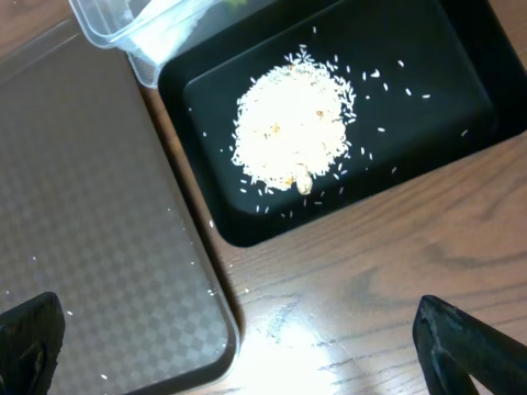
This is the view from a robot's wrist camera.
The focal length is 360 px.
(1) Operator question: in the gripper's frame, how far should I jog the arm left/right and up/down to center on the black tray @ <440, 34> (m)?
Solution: right: 0.180 m / up: 0.072 m
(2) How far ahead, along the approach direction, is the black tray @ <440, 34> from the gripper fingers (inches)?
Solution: 10.7 in
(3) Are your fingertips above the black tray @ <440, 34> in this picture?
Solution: no
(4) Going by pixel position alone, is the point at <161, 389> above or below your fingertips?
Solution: below
